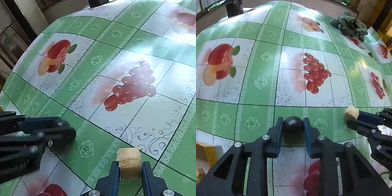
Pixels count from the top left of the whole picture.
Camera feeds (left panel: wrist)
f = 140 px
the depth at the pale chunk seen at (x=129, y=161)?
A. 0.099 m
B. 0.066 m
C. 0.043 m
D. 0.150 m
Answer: A.
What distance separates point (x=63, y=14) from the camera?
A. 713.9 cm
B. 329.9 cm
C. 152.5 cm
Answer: C.
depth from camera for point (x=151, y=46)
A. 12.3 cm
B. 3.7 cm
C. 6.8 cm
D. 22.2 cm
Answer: D.
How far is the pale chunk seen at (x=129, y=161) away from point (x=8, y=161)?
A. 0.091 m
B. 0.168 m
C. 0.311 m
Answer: A.
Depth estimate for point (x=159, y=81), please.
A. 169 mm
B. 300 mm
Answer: A.
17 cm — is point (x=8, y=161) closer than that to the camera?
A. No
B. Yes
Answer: B.
